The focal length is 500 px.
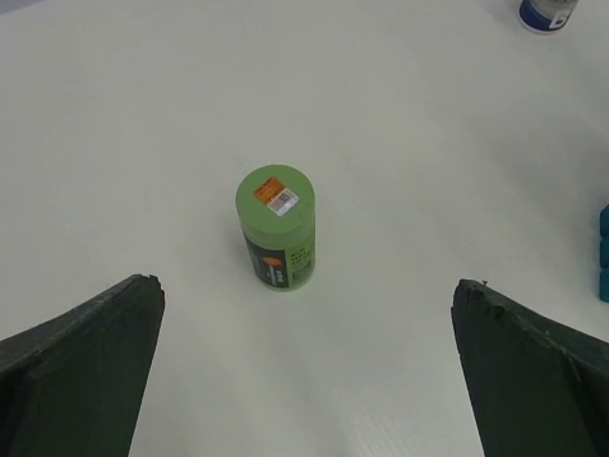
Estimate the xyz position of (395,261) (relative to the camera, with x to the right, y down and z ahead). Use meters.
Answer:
(0.073, 0.026, 0.403)

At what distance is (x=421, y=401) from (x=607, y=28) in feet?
1.440

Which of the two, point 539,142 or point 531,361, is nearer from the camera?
point 531,361

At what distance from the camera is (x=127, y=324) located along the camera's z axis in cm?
12.3

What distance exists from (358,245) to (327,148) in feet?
0.325

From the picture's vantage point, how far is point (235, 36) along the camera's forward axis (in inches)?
20.36

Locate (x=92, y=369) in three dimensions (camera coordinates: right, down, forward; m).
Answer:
(-0.044, 0.029, 0.104)

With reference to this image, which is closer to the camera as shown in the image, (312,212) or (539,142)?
(312,212)

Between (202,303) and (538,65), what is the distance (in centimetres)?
39.7

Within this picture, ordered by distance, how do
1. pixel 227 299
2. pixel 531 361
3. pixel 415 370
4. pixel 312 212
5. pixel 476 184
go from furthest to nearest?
1. pixel 476 184
2. pixel 227 299
3. pixel 415 370
4. pixel 312 212
5. pixel 531 361

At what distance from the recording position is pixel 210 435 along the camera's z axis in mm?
348

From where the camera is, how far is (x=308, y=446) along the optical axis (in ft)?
1.126

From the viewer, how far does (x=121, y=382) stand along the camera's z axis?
12.0 centimetres

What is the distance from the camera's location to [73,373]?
9.6 cm

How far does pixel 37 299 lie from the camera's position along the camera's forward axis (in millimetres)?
394

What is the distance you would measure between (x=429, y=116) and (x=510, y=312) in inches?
15.15

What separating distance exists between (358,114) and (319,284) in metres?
0.172

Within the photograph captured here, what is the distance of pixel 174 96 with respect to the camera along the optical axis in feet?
1.582

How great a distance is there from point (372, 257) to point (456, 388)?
0.384 ft

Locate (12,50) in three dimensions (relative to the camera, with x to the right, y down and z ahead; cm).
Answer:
(-29.9, -18.3, 51.5)

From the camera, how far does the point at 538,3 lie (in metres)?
0.486

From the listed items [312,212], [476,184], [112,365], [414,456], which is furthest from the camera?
[476,184]

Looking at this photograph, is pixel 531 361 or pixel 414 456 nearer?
pixel 531 361
